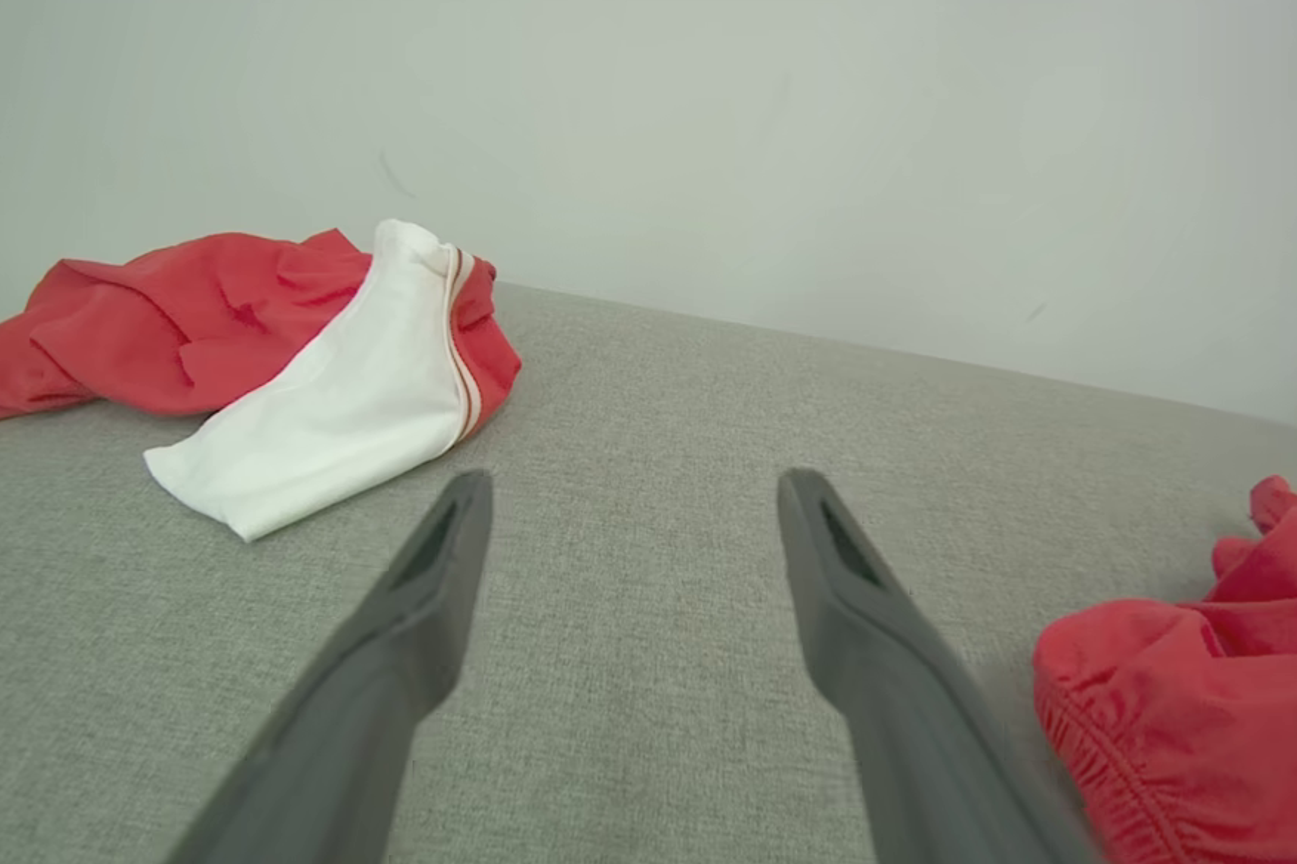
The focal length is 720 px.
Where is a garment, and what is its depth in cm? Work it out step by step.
Pixel: (392, 386)
Edges: (226, 523), (490, 267)
Span in pixels = √((490 − 226)² + (523 − 267)²) = 368 px
Physical span ≈ 13.4 cm
Distance from the camera = focal length × physical span ÷ span in pixels = 720 × 13.4 ÷ 368 = 26.2 cm
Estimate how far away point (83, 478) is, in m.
0.252
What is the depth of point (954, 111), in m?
0.540
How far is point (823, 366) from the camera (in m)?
0.400
